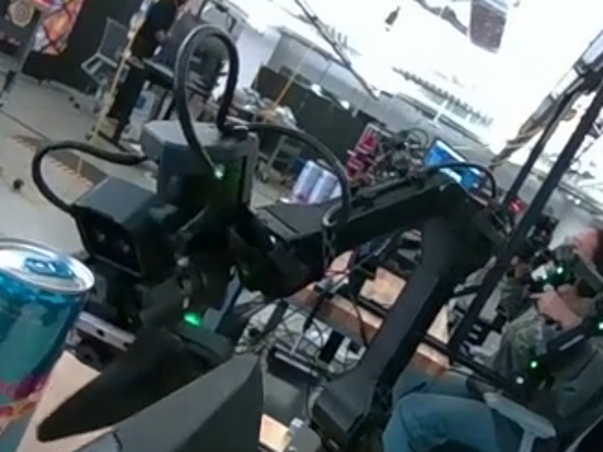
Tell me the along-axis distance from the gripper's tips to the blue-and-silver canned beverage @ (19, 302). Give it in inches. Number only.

6.0

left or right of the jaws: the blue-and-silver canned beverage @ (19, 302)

left

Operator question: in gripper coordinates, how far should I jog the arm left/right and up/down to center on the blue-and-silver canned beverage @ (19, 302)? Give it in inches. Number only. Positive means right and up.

[-6.8, -1.8]

